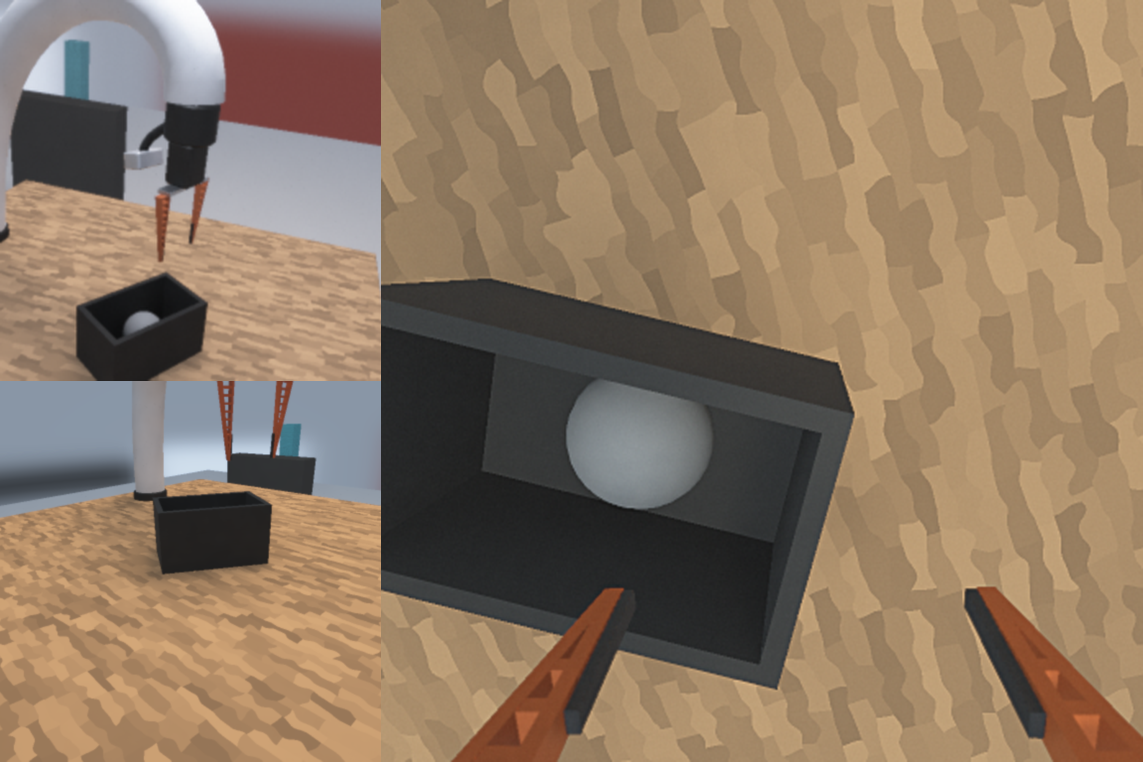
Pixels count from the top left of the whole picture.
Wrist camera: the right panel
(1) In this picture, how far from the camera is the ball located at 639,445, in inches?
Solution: Approximately 7.9 in
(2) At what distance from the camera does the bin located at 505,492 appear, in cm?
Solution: Approximately 25.4 cm
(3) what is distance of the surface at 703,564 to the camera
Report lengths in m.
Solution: Approximately 0.233 m
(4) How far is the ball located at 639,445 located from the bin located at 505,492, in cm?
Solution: Approximately 9.1 cm
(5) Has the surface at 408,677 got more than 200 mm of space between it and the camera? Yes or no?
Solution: Yes
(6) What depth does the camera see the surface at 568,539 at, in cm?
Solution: Approximately 22.8 cm
